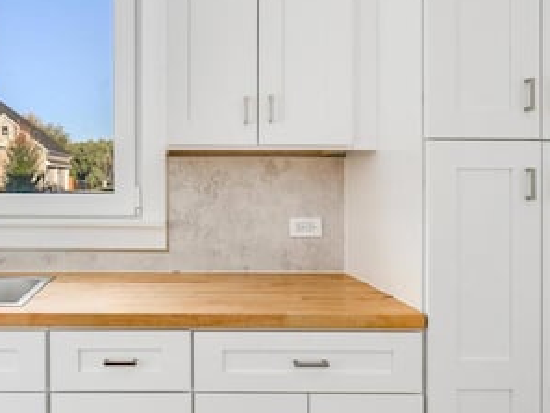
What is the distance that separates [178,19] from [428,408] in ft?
4.34

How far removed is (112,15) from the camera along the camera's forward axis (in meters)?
2.40

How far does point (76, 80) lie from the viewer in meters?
2.40

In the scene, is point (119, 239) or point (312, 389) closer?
point (312, 389)

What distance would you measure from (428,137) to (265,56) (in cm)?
60

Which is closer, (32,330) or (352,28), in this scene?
(32,330)

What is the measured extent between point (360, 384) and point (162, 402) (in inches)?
20.0

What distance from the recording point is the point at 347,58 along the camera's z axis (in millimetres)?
2211

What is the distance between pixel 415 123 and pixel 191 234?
91 cm

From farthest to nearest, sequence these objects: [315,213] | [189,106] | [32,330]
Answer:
[315,213], [189,106], [32,330]

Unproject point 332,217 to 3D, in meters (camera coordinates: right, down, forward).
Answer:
(0.19, 0.04, 2.53)

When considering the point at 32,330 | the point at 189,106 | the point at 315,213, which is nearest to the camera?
the point at 32,330

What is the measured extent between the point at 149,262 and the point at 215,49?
786mm

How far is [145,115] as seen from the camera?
93.5 inches

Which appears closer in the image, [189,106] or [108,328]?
[108,328]

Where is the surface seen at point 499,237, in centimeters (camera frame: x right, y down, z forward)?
(56, 8, 189)

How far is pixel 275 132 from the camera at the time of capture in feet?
7.16

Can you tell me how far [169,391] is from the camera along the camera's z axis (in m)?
1.75

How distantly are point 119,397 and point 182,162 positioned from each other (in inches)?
37.8

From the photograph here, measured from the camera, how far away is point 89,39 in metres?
2.40

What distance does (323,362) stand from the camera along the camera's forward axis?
1.81m

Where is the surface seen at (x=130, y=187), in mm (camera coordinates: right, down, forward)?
(-519, -66, 2426)

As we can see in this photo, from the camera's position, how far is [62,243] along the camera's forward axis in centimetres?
235
